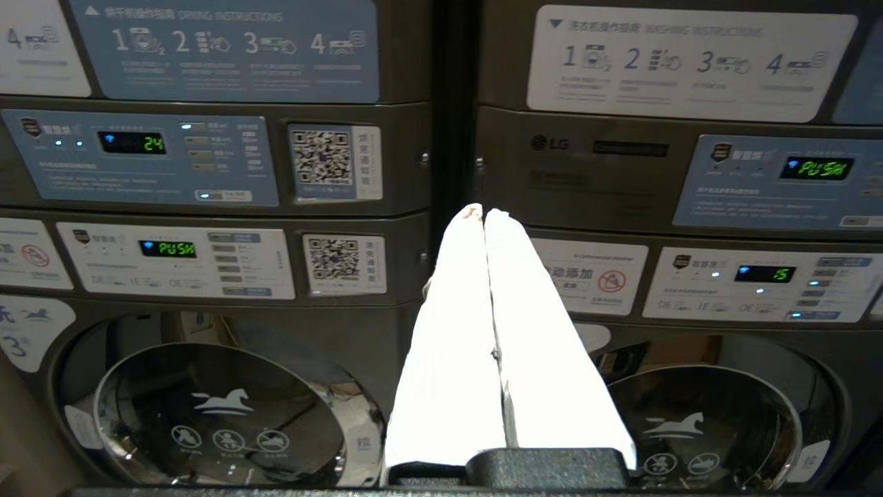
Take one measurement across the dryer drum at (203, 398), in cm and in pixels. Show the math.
Actual size ≈ 52.3 cm
Edges: (60, 397), (371, 400)
Apparent size = √((371 - 60)² + (400 - 397)²) = 311 px
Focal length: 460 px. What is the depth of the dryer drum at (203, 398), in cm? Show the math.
Depth = focal length × actual size / apparent size = 460 × 52.3 / 311 = 77.4 cm
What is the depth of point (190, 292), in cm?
58.9
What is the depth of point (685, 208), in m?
0.50
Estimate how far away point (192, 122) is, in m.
0.47
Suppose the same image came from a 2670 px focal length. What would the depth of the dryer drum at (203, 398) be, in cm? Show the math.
Depth = focal length × actual size / apparent size = 2670 × 52.3 / 311 = 449.0 cm
